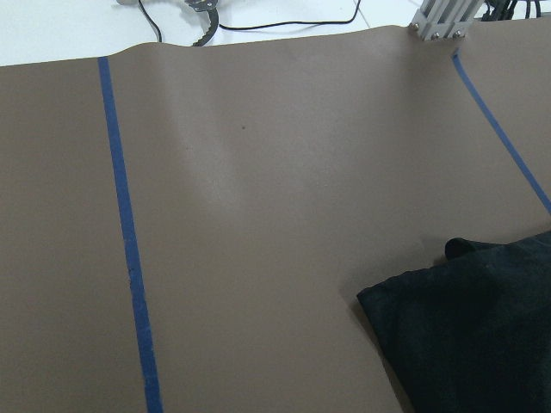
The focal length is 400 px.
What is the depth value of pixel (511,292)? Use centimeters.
33
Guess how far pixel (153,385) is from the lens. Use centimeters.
28
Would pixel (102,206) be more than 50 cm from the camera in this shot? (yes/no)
no
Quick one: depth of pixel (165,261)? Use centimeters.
32
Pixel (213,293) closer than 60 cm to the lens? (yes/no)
yes
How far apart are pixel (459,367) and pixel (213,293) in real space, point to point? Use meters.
0.20
